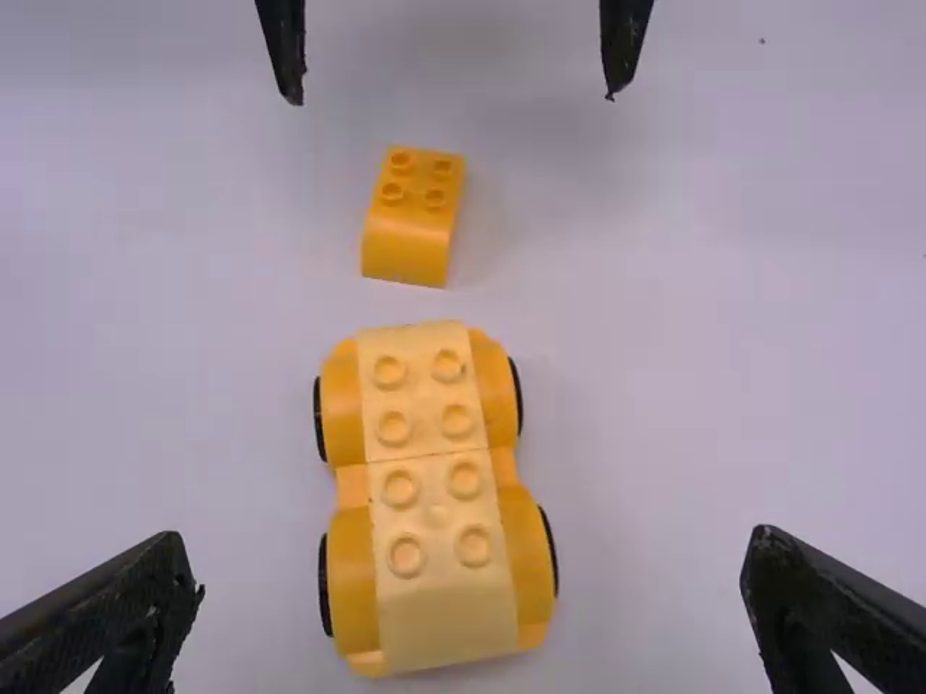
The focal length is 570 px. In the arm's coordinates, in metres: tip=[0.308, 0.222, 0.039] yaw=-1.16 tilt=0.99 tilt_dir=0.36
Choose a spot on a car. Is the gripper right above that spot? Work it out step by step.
Car: pixel (434, 498)
Where the gripper would land: (454, 599)
Error right in the image ≈ -0.005 m
Error up in the image ≈ 0.023 m
Image right, in the arm's axes = (cos(yaw), sin(yaw)) = (cos(-1.16), sin(-1.16)) = (0.399, -0.917)
Image up, in the arm's axes = (-sin(yaw), cos(yaw)) = (0.917, 0.399)
Move = error right * image right + error up * image up = -0.005 * (0.399, -0.917) + 0.023 * (0.917, 0.399) = (0.019, 0.014) m
New position = tip + move = (0.308, 0.222) + (0.019, 0.014) = (0.327, 0.236) m
Length of the move = sqrt(0.019^2 + 0.014^2) = 0.024 m
Lined up (within 0.02 m)? 0.024 >= 0.02, so no
